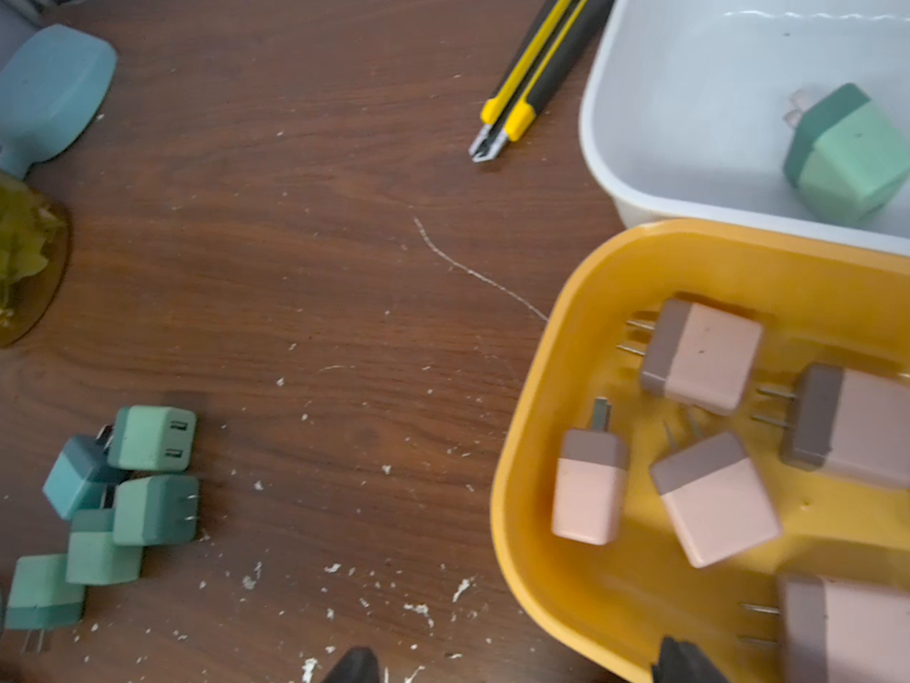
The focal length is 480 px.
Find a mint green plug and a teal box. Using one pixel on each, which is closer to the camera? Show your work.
Mint green plug: at (851, 162), depth: about 20.6 cm
Teal box: at (153, 503), depth: about 32.6 cm
Depths: 20.6 < 32.6
Answer: mint green plug
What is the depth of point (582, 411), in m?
0.258
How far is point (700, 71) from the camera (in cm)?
28.6
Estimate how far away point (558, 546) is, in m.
0.242
